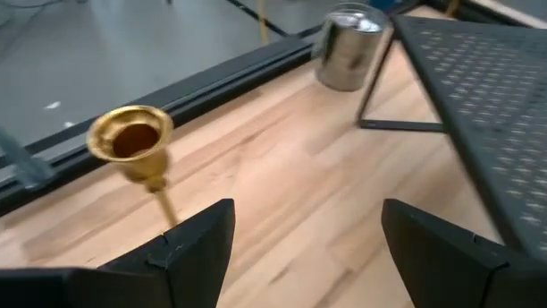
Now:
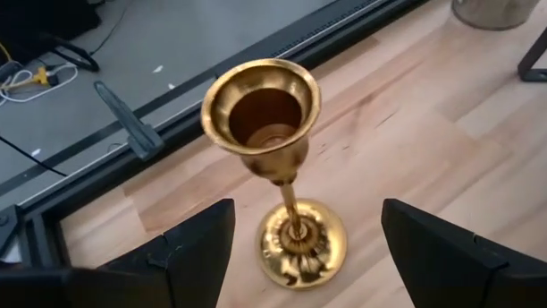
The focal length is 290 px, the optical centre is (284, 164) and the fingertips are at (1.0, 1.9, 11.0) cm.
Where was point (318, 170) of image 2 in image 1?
[207, 194]
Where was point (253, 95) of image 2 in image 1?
[128, 128]
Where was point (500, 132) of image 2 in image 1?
[345, 163]
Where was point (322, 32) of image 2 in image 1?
[212, 85]
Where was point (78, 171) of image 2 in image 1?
out of view
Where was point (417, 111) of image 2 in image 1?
[287, 148]
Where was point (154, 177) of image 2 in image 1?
[42, 209]
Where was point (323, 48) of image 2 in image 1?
[213, 97]
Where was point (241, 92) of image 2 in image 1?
[119, 126]
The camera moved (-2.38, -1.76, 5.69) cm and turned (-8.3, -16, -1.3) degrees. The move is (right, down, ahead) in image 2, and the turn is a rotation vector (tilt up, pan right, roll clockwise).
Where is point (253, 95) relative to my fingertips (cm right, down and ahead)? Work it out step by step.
In image 1: (128, 128)
Lens distortion: small
With the camera's turn undone = (128, 128) rotated by (8.3, 16, 1.3) degrees = (219, 87)
Disparity in x = 219 - 253 = -34 px
Pixels from centre = 219 - 284 = -65 px
Depth = (focal length · move right - pixels from centre · move ahead) / disparity = (290 · (-2.38) - (-65) · 5.69) / (-34) = (-690.2 - (-369.85)) / (-34) = -320.35 / (-34) = 9.4 cm
Right of the camera = (x - centre x) · depth / focal length = (253 - 284) · 9.4 / 290 = -1.0 cm
Down from the camera = (y - centre y) · depth / focal length = (95 - 164) · 9.4 / 290 = -2.2 cm
Offset = (right, down, depth) - fingertips = (-1.0, -2.2, 9.4) - (1.0, 1.9, 11.0) = (-2.0, -4.1, -1.6) cm
Between the fingers? no
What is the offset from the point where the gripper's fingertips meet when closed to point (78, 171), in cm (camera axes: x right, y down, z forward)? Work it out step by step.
In image 1: out of view, so can't triangulate
Estimated depth ≈ 24.9 cm
Right of the camera ≈ -18.0 cm
Down from the camera ≈ 0.6 cm
Offset = (right, down, depth) - fingertips = (-18.0, 0.6, 24.9) - (1.0, 1.9, 11.0) = (-19.0, -1.3, 13.9) cm
Between the fingers? no
